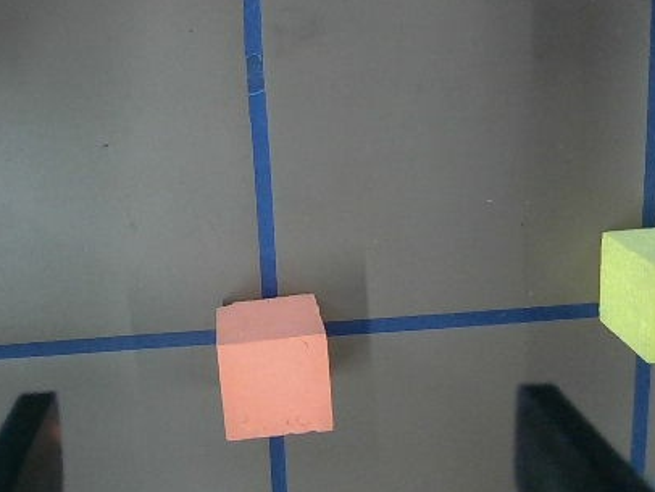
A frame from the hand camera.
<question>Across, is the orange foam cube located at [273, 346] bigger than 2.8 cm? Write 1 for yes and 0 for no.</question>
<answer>1</answer>
